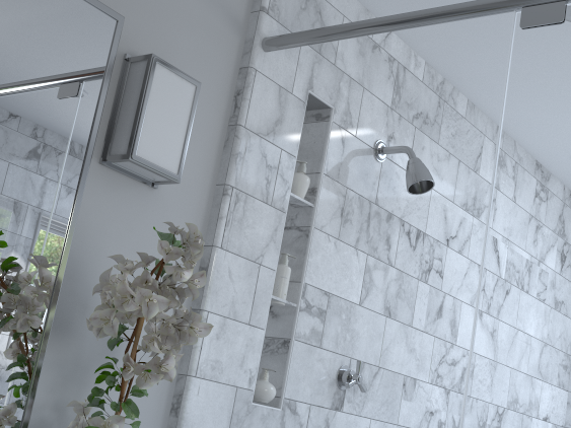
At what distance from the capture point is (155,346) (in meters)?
1.73

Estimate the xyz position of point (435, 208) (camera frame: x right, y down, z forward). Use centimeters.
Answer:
(102, -4, 608)

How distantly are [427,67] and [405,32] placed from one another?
31cm

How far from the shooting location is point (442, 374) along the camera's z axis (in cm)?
543

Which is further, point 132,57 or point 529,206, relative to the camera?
point 529,206

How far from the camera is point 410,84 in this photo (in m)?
6.55

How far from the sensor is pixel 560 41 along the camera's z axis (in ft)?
20.1

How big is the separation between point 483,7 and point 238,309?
3734 millimetres

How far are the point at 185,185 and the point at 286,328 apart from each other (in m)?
3.33

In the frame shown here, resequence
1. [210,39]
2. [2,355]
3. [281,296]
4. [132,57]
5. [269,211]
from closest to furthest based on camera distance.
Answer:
[2,355], [132,57], [210,39], [281,296], [269,211]

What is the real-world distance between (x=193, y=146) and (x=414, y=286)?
3.68 m

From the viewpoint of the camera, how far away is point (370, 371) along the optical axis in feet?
17.3

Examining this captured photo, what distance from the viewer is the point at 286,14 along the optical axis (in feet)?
8.12

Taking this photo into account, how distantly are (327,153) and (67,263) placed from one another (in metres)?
4.33

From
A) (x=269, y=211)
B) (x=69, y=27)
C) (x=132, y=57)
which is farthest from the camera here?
(x=269, y=211)

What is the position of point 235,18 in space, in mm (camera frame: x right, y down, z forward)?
(-129, -510, 2374)

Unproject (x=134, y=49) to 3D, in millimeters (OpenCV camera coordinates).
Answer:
(-348, -380, 2100)

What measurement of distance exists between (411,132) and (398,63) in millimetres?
599

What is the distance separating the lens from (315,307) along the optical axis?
5.49 metres

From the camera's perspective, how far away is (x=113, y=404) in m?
1.78

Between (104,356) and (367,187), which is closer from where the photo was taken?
(104,356)

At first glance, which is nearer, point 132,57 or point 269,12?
point 132,57

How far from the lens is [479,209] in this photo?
6.20 m
